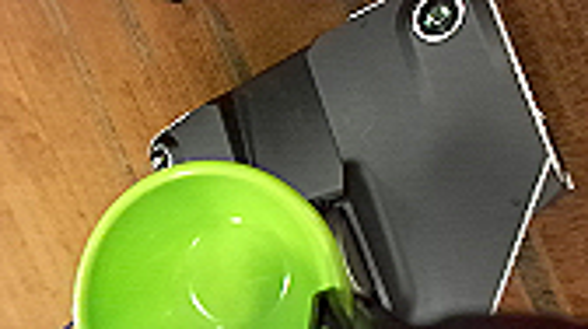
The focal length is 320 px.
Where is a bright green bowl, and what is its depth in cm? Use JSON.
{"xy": [204, 253], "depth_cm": 16.5}
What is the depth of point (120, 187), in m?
1.18
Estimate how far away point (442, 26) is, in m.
0.36
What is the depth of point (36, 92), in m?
1.31
